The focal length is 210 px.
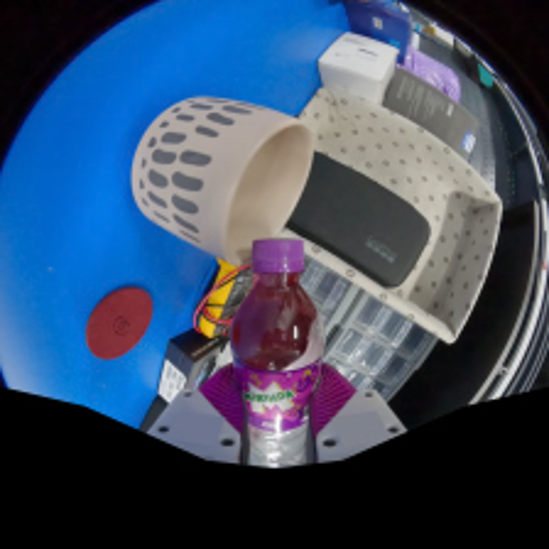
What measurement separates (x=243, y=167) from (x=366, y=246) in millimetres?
193

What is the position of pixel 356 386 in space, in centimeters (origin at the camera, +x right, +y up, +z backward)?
(14.7, -20.3, -32.9)

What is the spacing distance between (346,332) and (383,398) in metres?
0.162

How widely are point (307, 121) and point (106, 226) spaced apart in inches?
11.18

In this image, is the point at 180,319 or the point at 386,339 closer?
the point at 180,319

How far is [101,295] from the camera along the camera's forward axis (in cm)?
12.8

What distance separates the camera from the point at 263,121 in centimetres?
7.5

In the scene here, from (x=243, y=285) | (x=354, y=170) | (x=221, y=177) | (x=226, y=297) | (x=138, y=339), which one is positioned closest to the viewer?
(x=221, y=177)

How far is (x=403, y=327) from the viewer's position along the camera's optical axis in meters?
0.303

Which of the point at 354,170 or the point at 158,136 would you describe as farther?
the point at 354,170

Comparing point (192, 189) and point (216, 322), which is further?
point (216, 322)

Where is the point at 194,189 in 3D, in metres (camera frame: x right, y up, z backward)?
(-0.034, 0.035, -0.081)

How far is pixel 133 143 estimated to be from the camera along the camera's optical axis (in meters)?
0.091

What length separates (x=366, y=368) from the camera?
0.323 meters

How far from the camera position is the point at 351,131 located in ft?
0.941

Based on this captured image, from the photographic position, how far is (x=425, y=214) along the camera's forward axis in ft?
0.878

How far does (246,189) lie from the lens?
16.1 cm

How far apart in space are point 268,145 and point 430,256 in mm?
291

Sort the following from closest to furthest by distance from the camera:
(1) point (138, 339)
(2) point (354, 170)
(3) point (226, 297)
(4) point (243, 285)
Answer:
(1) point (138, 339) < (2) point (354, 170) < (3) point (226, 297) < (4) point (243, 285)

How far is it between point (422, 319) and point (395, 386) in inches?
7.06

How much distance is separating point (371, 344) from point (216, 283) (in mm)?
264

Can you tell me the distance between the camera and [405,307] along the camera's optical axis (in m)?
0.216

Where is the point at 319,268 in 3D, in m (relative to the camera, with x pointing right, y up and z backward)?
(0.071, 0.008, -0.335)
